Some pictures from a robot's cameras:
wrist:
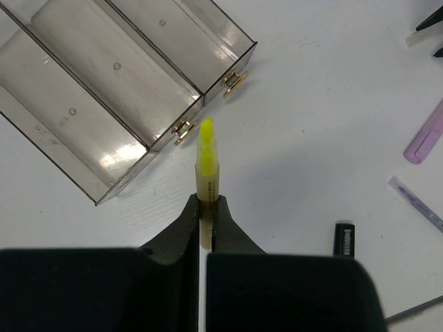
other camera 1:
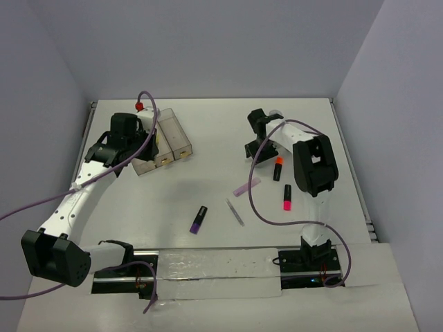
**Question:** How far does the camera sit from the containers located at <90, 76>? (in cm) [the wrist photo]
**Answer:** 33.2 centimetres

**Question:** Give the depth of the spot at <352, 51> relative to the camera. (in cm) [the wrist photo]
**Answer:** 35.1 centimetres

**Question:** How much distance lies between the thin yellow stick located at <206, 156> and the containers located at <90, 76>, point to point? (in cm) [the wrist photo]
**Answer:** 28.9 centimetres

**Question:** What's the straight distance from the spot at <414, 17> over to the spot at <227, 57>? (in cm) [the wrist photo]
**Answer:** 25.5 centimetres

